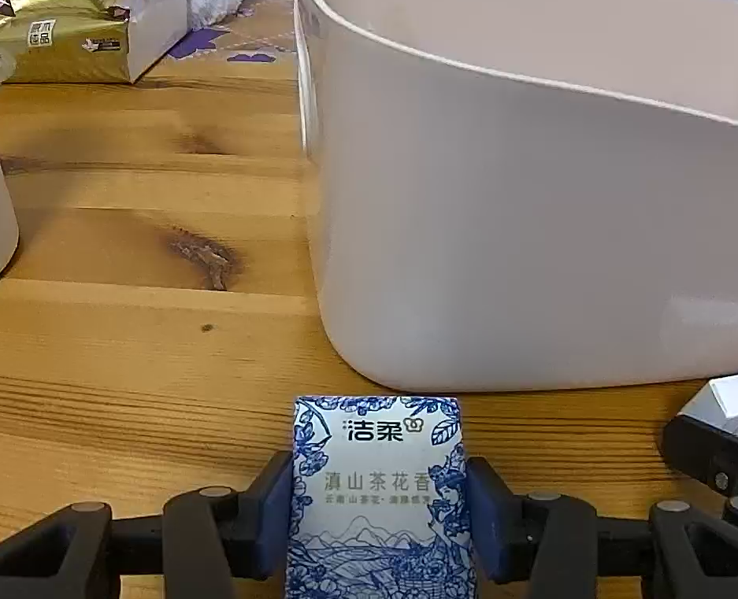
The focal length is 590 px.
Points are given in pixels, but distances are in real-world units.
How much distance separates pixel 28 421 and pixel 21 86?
267mm

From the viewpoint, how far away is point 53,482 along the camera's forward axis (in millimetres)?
149

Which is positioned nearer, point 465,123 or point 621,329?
point 465,123

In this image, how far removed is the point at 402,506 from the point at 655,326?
88 mm

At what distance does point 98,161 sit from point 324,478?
211 mm

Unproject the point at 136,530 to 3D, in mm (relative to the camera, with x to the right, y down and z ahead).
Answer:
(-42, 41, 94)

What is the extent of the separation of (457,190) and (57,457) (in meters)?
0.137

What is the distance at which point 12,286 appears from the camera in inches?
7.85

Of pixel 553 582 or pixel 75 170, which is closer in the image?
pixel 553 582

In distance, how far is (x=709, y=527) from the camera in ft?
0.265

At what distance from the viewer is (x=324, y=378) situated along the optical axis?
0.613 feet

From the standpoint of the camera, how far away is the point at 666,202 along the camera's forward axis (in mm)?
116

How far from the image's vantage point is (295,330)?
200 millimetres

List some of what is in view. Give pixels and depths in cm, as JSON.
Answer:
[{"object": "beige bin", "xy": [579, 223], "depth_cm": 12.1}, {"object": "blue-and-white tissue pack", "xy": [380, 507], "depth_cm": 12.5}, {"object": "gold tissue box", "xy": [83, 23], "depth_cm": 29.4}]

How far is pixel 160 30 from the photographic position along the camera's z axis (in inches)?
13.33

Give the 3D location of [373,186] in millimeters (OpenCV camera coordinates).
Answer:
(1, -24, 124)

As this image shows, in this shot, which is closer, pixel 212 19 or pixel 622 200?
pixel 622 200

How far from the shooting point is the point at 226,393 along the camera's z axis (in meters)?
0.179
